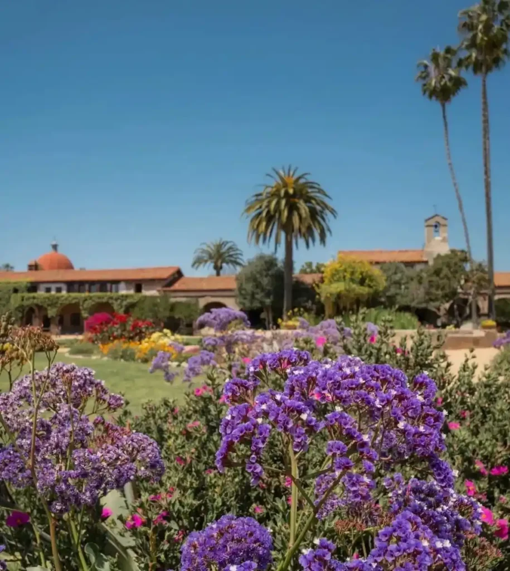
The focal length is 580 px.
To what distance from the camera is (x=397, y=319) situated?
1061 inches

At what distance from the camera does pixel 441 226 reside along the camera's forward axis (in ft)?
158

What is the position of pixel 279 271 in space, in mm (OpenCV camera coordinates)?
(1799, -1002, 42562)

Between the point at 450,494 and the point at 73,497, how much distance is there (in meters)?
1.42

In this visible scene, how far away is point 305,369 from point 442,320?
144 feet

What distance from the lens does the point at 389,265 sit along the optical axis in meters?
43.3

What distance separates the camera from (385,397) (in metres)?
1.91

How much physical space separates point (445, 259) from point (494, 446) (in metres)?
39.2

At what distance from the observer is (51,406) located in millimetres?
2725

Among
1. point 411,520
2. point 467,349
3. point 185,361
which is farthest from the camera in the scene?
point 467,349

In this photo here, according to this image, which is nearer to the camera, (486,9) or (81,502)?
(81,502)

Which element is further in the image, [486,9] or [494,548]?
[486,9]

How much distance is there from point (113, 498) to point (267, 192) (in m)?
38.6

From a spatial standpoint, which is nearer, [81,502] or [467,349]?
[81,502]

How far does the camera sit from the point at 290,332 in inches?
515

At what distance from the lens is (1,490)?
296 cm

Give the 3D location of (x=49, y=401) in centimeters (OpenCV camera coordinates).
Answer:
(-96, 54, 270)

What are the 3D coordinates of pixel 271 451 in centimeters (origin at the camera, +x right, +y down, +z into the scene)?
(10, 100, 348)

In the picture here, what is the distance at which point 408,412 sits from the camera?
193 centimetres

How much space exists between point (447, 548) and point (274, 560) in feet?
4.31

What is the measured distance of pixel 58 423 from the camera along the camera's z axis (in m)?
2.65

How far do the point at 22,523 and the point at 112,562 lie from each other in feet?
1.95

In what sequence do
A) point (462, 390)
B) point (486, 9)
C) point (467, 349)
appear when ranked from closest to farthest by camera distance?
1. point (462, 390)
2. point (467, 349)
3. point (486, 9)
